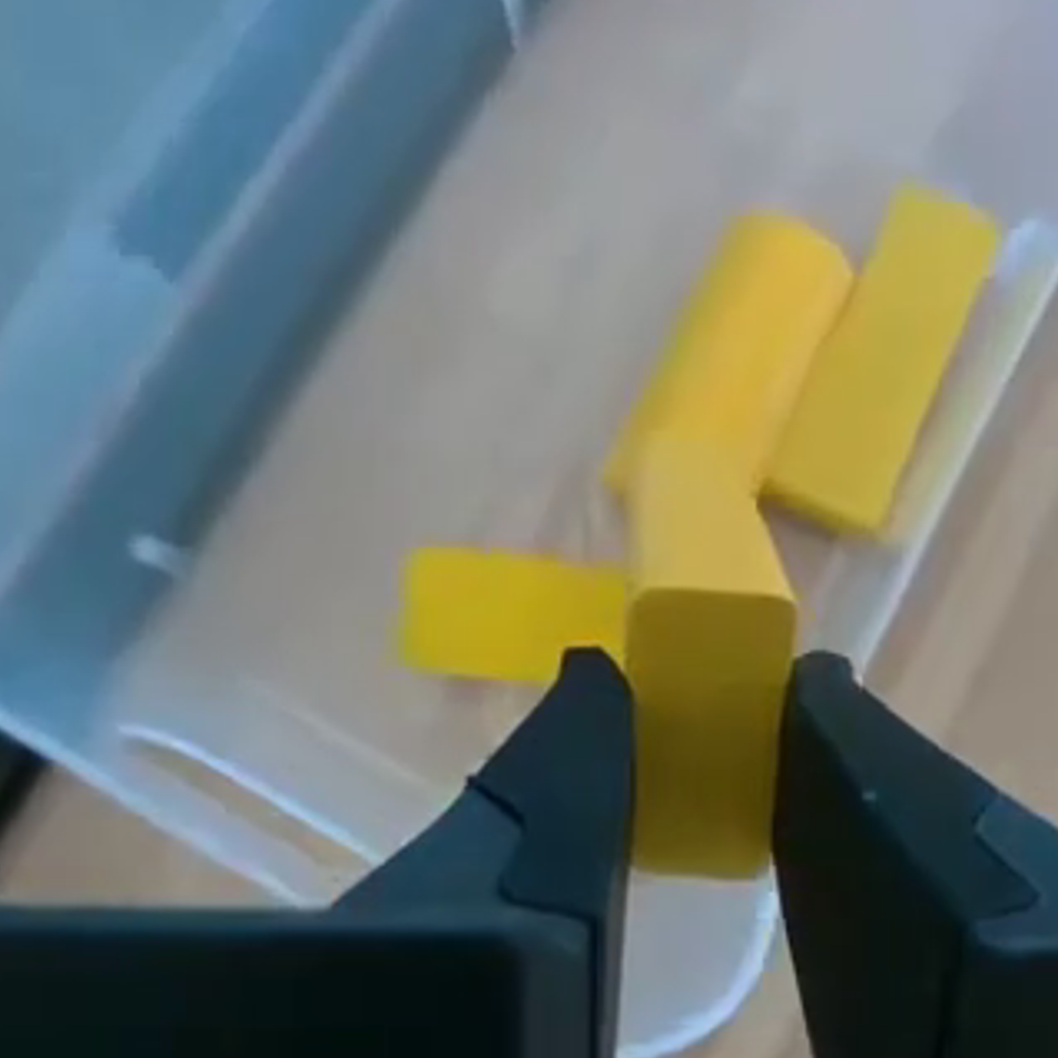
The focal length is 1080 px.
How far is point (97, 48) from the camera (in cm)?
29.4
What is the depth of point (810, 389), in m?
0.218
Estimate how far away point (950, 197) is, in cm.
23.2
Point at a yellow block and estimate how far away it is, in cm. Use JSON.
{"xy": [887, 353], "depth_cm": 22.3}
